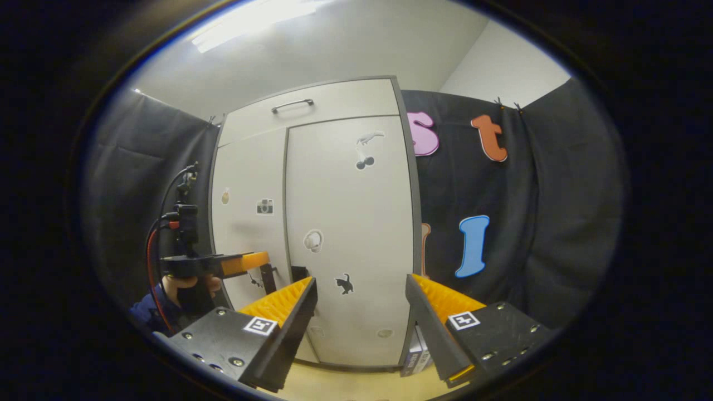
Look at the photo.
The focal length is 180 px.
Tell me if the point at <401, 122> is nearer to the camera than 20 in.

Yes

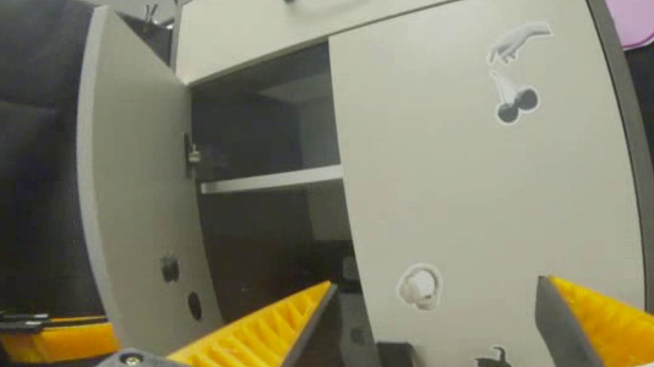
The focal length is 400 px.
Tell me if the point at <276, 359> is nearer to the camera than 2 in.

No

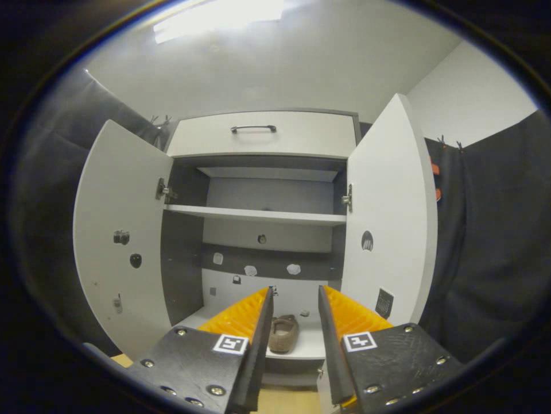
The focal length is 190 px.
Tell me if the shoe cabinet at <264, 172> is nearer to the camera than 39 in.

Yes

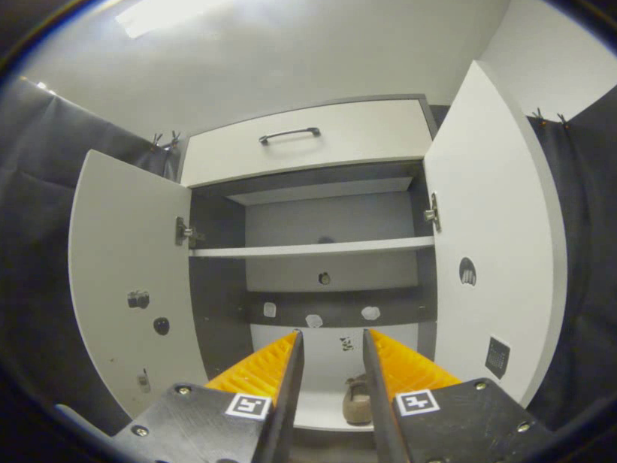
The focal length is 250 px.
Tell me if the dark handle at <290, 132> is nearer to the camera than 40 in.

Yes

